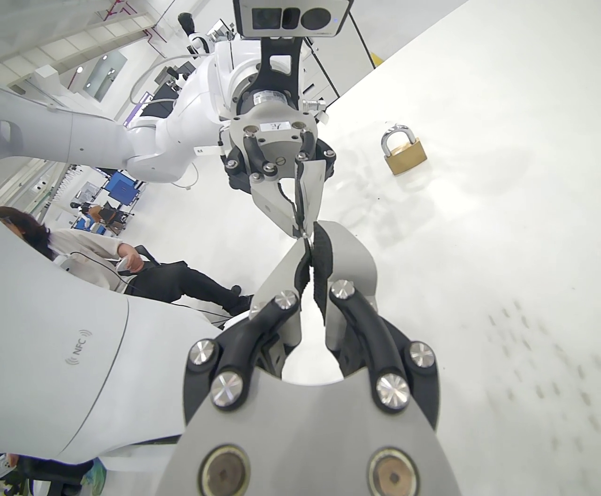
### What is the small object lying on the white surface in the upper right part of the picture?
A padlock

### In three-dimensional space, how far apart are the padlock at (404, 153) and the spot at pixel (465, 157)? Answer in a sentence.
The distance separating the padlock at (404, 153) and the spot at pixel (465, 157) is roughly 6.6 cm.

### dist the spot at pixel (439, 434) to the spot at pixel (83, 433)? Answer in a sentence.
From the spot at pixel (439, 434) to the spot at pixel (83, 433) it is 36.0 cm.

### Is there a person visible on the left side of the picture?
Yes, there is.

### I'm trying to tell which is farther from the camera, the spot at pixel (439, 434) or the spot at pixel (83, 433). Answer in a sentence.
For the spot at pixel (439, 434) versus the spot at pixel (83, 433), the deeper object is the spot at pixel (83, 433).

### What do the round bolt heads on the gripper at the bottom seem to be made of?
Metal

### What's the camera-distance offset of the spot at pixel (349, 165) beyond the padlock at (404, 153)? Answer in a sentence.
The depth of the spot at pixel (349, 165) exceeds that of the padlock at (404, 153) by 10.1 cm.

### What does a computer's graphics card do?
It processes and produces the images that are shown on the screen.

